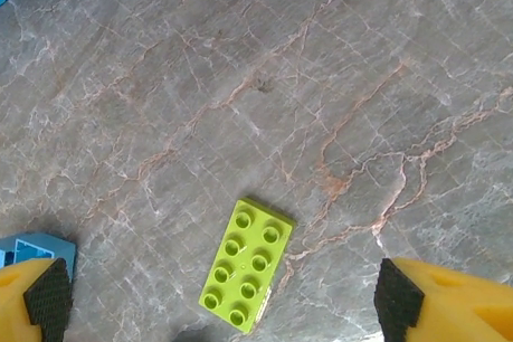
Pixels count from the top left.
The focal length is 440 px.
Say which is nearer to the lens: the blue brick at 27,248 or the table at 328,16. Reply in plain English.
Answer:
The table is closest.
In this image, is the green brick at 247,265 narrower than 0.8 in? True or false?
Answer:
False
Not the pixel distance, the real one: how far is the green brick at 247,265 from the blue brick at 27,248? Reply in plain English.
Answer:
Just about 6 in.
